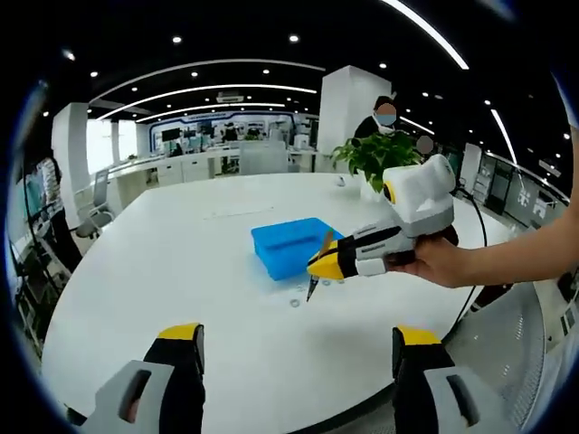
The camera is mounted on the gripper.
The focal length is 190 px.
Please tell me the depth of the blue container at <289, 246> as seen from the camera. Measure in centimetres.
The camera is separated from the blue container at <289, 246> by 43.4 centimetres.
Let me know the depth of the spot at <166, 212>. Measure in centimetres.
Seen from the camera, the spot at <166, 212> lies at a depth of 57.5 centimetres.
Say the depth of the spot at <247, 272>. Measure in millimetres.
Along the camera's viewing axis, the spot at <247, 272> is 350 millimetres out.
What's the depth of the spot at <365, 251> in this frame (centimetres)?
The estimated depth of the spot at <365, 251> from the camera is 19.5 centimetres.
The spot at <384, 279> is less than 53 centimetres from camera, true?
yes
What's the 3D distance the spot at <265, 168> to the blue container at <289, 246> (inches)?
The 3D distance between the spot at <265, 168> and the blue container at <289, 246> comes to 55.4 inches.
